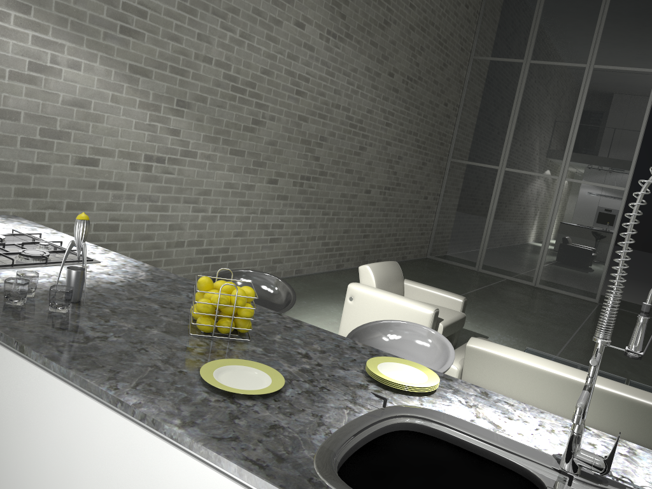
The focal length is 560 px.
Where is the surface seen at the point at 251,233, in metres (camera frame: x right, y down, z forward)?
(-0.85, -0.12, 6.38)

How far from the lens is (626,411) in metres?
2.89

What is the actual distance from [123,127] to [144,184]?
0.55 m

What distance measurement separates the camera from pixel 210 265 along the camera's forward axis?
5920 mm

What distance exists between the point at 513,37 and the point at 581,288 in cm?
474

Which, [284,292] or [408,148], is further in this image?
[408,148]

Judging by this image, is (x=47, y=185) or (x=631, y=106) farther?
(x=631, y=106)

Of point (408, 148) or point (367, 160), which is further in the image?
point (408, 148)

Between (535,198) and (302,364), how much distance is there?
961 centimetres

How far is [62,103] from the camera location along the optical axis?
412cm

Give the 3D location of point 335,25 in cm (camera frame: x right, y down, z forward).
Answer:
(11, -264, 681)

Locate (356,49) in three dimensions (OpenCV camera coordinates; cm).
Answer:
(39, -254, 734)

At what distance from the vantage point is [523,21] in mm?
10339

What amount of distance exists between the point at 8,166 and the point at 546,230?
29.1 feet

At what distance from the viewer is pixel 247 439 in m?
1.16

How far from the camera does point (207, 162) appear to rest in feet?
18.1

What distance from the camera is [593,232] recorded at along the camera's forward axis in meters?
9.85

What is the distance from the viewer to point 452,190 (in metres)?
11.1

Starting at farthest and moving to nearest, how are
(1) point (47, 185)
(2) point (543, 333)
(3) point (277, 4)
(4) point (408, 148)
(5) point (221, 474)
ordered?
(4) point (408, 148) > (2) point (543, 333) > (3) point (277, 4) > (1) point (47, 185) > (5) point (221, 474)

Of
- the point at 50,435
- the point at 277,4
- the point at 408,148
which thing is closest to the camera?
the point at 50,435

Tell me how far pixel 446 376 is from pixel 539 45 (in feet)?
32.7

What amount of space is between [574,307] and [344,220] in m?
4.06

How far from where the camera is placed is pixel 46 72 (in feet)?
13.0
